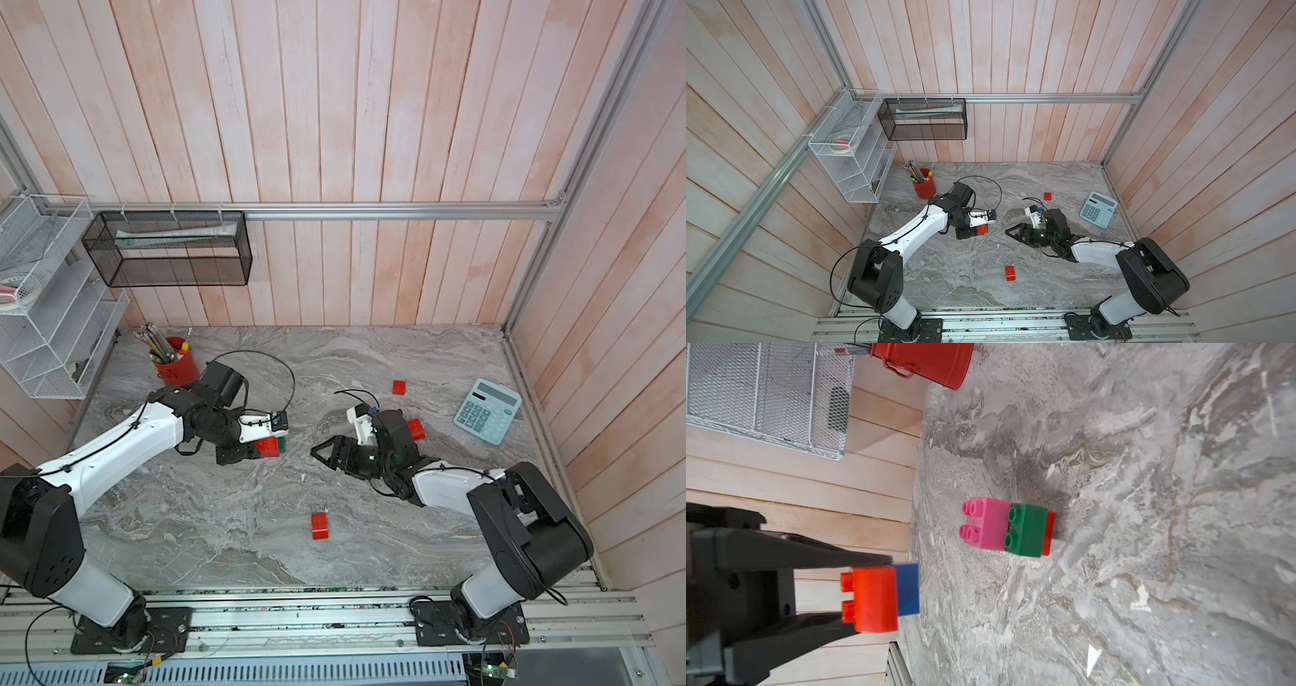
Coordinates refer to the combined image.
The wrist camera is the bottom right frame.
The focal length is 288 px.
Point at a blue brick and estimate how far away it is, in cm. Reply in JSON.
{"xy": [906, 588], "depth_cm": 17.5}
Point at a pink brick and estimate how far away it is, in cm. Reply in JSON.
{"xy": [986, 523], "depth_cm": 19.1}
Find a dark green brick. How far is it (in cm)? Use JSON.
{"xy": [1028, 530], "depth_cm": 19.4}
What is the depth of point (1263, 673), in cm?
10.9
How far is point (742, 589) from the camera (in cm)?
15.8
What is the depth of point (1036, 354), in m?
0.26
